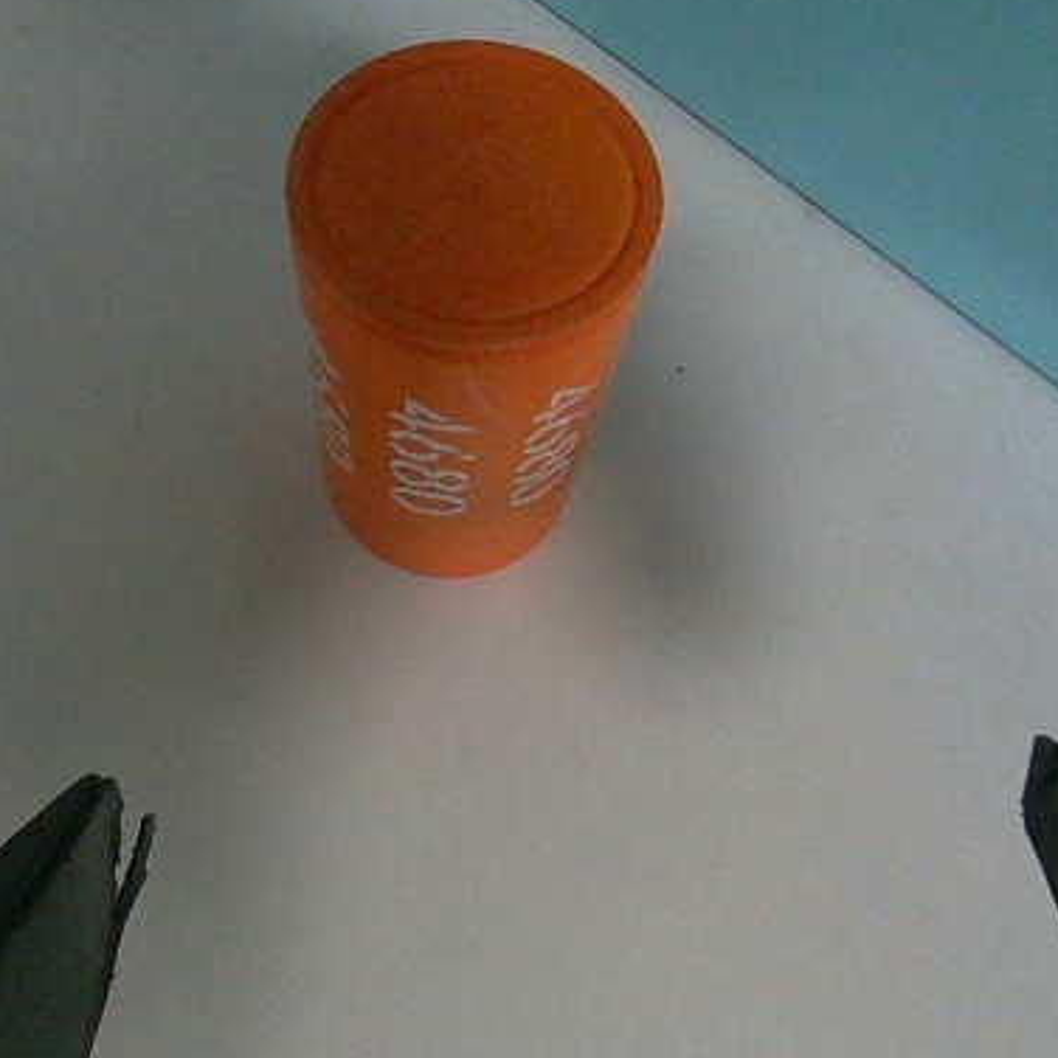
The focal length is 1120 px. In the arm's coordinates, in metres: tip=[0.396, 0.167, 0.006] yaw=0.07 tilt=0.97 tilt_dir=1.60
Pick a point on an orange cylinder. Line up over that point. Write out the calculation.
Orange cylinder: at (474, 184)
Spot straight below the gripper: (450, 910)
Gap right in the image ≈ -0.004 m
Gap up in the image ≈ 0.074 m
Image right, in the arm's axes = (cos(yaw), sin(yaw)) = (cos(0.07), sin(0.07)) = (0.998, 0.070)
Image up, in the arm's axes = (-sin(yaw), cos(yaw)) = (-0.070, 0.998)
Move = gap right · image right + gap up · image up = -0.004 · (0.998, 0.070) + 0.074 · (-0.070, 0.998) = (-0.009, 0.074) m
New position = tip + move = (0.396, 0.167) + (-0.009, 0.074) = (0.387, 0.241) m
Length of the move = √((-0.009)² + 0.074²) = 0.075 m
Lined up already (within 0.02 m)? 0.075 ≥ 0.02, so no
